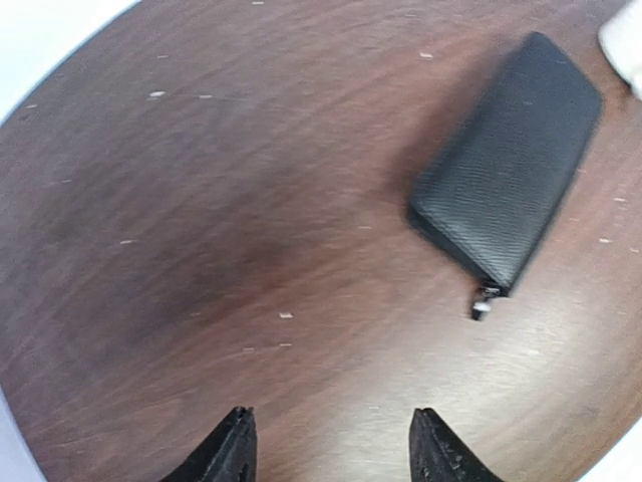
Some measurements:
Q: Can you tell me which is farther away, point (563, 445) or point (77, 360)?
A: Point (77, 360).
Q: From the camera, how far is point (161, 305)?
A: Approximately 24.6 centimeters.
Q: distance from camera to point (175, 331)?
A: Approximately 24.3 centimeters.
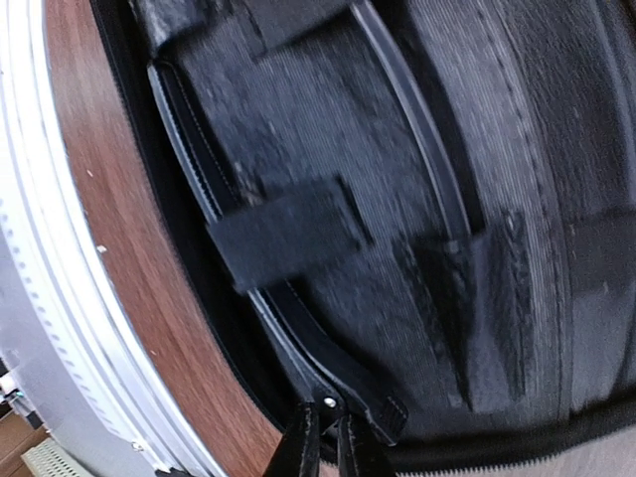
Q: Can you tell me which is farther away, point (501, 287) or point (300, 296)?
A: Point (300, 296).
Q: From the camera, how far is point (312, 180)?
A: Approximately 7.3 centimeters.
Q: distance from camera to point (536, 436)?
A: Approximately 7.4 centimeters.
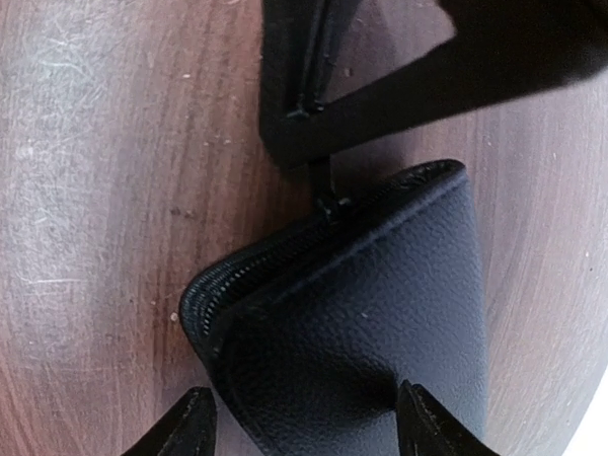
Q: Can you tell me which is farther away, point (450, 320) or point (489, 52)?
A: Point (450, 320).
Q: From the camera, how far is point (269, 179)?
A: Approximately 10.4 centimeters.
Q: distance from camera to point (304, 168)?
A: Approximately 10.8 centimeters.
